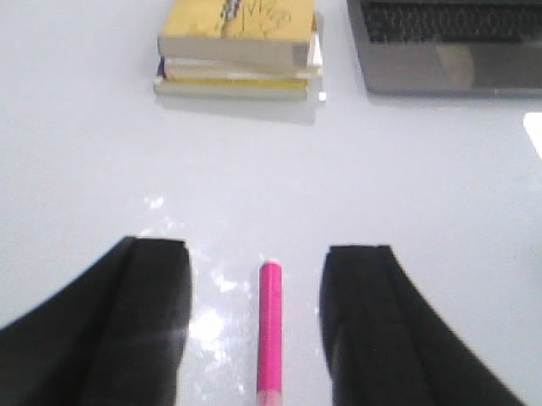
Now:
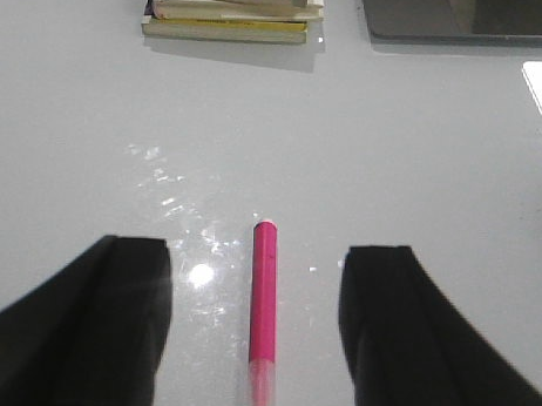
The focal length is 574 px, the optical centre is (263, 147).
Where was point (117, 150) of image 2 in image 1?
[131, 199]
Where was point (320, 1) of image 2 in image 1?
[319, 62]
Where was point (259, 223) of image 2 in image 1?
[265, 264]
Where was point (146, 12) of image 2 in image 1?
[157, 73]
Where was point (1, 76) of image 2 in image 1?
[25, 134]
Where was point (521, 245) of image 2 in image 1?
[516, 282]
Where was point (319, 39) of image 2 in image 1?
[319, 95]
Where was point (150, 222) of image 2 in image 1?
hidden
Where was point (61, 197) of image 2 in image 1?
[78, 242]
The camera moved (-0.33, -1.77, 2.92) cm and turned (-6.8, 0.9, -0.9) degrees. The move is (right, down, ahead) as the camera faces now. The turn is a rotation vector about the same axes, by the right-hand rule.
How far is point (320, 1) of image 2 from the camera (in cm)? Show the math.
Match in image 1: (319, 62)
Lens distortion: small
Corrected for the turn = (319, 62) rotated by (6.8, -0.9, 0.9) degrees = (313, -8)
Shift in y = -8 − 1 = -9 px, too small to triangulate
Depth by eye ≈ 52.9 cm
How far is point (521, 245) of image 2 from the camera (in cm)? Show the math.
Match in image 1: (516, 282)
Lens distortion: small
Corrected for the turn = (516, 282) rotated by (6.8, -0.9, 0.9) degrees = (499, 215)
Shift in y = 215 − 245 = -30 px
Pixels from centre = 215 − 147 = 68 px
Depth = (focal length × move down − pixels from centre × move ahead) / shift = (574 × (-1.77) − 68 × 2.92) / (-30) = (-1015.98 − 198.56) / (-30) = -1214.54 / (-30) = 40.5 cm
